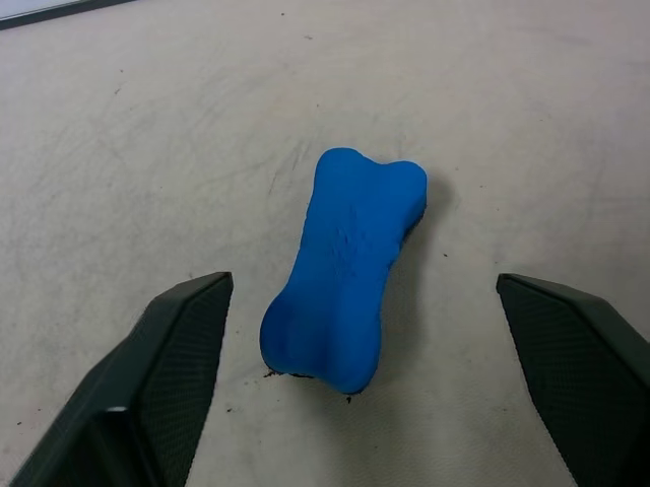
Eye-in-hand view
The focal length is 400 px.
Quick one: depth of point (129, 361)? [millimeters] Around 62 millimeters.
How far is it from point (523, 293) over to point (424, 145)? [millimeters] It's about 80 millimeters.
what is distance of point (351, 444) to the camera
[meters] Its depth is about 0.100 meters.
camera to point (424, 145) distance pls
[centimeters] That's 15.2 centimeters.
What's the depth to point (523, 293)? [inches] It's about 3.5 inches away.
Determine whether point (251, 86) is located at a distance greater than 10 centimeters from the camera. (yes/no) Yes
